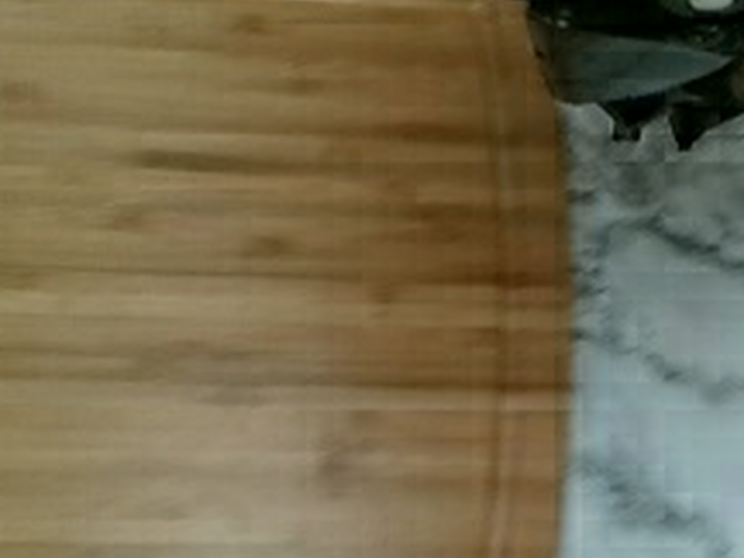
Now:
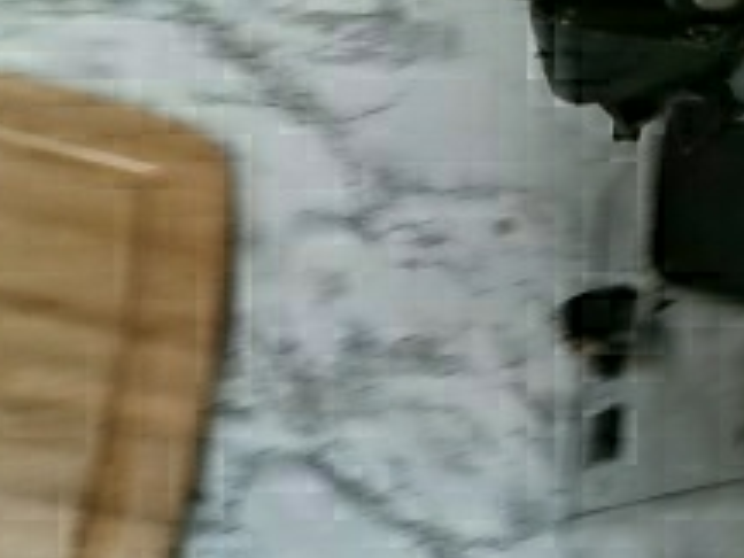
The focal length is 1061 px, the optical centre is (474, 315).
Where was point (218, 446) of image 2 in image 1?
[575, 226]
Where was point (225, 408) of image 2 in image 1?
[572, 195]
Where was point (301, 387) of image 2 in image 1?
[627, 169]
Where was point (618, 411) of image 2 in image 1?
out of view
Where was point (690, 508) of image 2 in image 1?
out of view
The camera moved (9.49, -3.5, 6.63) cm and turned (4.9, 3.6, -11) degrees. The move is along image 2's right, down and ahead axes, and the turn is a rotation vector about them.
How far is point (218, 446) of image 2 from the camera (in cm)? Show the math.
In image 1: (575, 226)
Lens distortion: small
Without the rotation = (575, 226) rotated by (-4.9, -3.6, 11) degrees = (515, 331)
Parallax in x = 515 − 218 = 297 px
Pixels from centre = 515 − 474 = 41 px
Depth = (focal length × move right − pixels from centre × move ahead) / parallax = (1061 × 9.49 − 41 × 6.63) / 297 = (10068.89 − 271.83) / 297 = 9797.06 / 297 = 33.0 cm
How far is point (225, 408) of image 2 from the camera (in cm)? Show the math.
In image 1: (572, 195)
Lens distortion: small
Without the rotation = (572, 195) rotated by (-4.9, -3.6, 11) degrees = (517, 300)
Parallax in x = 517 − 225 = 292 px
Pixels from centre = 517 − 474 = 43 px
Depth = (focal length × move right − pixels from centre × move ahead) / parallax = (1061 × 9.49 − 43 × 6.63) / 292 = (10068.89 − 285.09) / 292 = 9783.8 / 292 = 33.5 cm
